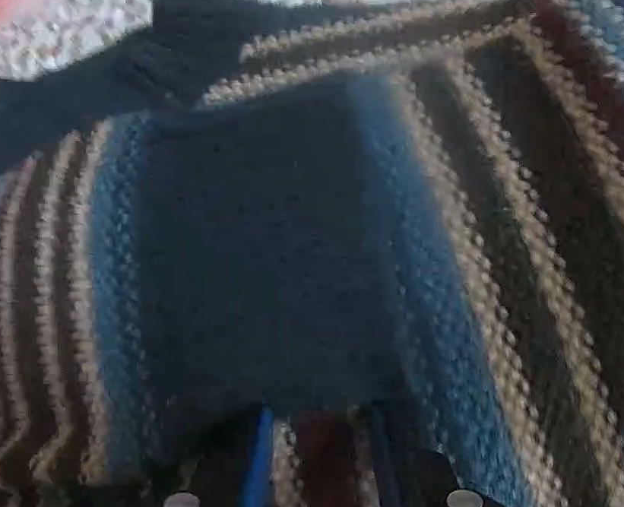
[INFO] greater camera distance (the spot at pixel [31, 388], the spot at pixel [388, 420]): spot at pixel [31, 388]
[INFO] the spot at pixel [464, 5] depth (from camera) (cm): 14.2
[INFO] direct distance the spot at pixel [394, 135]–the spot at pixel [585, 206] (cm): 5.7
[INFO] the spot at pixel [394, 135] distance from lens (cm): 13.0
[INFO] the spot at pixel [585, 206] distance from lens (cm): 10.1
[INFO] range to the spot at pixel [462, 481] (cm): 9.9
[INFO] the spot at pixel [462, 481] to the spot at pixel [388, 420] straight line (cm): 2.5
